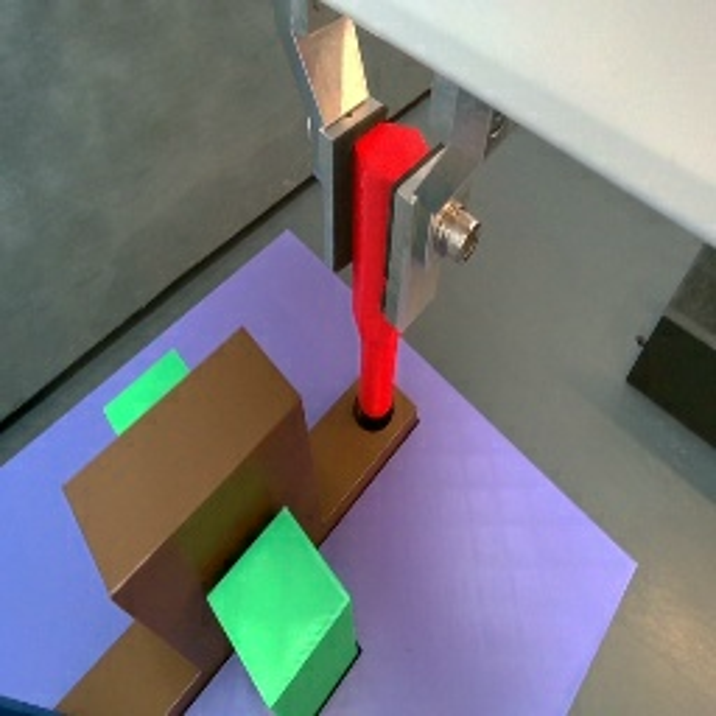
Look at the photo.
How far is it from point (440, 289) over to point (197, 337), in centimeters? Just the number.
17.7
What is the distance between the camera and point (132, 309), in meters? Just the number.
0.318
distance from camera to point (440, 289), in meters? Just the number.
0.327
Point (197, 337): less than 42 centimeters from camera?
Yes
